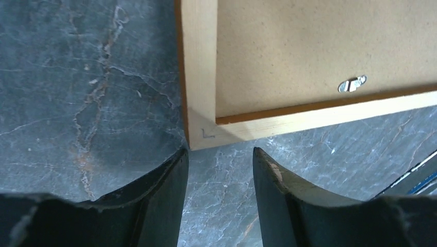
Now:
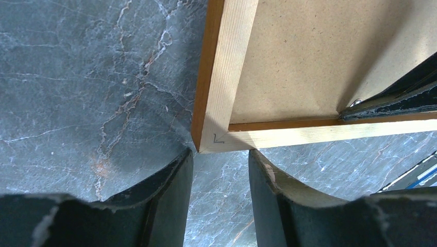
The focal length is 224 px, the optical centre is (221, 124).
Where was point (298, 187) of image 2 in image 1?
on the gripper
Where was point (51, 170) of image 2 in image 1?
[33, 167]
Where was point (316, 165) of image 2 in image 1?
[325, 147]
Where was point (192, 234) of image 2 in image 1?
[197, 228]
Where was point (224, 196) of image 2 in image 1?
[225, 186]
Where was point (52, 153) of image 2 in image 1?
[29, 149]
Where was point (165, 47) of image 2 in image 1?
[122, 25]
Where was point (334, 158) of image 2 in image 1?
[345, 137]
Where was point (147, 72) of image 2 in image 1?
[108, 55]
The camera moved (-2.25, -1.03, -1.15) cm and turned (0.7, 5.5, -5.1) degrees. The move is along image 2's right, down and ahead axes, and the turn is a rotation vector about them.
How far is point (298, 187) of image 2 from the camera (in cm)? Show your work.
In image 1: it moves with the camera, so can't triangulate
Depth ~ 8.3 cm
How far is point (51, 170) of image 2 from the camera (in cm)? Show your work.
In image 1: (33, 167)
Lens distortion: small
With the camera's turn undone = (33, 167) rotated by (-0.7, -5.5, 5.1) degrees = (-11, 154)
Parallax in x = -11 - 51 = -62 px
Pixels from centre = -11 - 221 = -232 px
Depth = (focal length * move right - pixels from centre * move ahead) / parallax = (224 * (-2.25) - (-232) * (-1.15)) / (-62) = (-504 - 266.8) / (-62) = -770.8 / (-62) = 12.4 cm
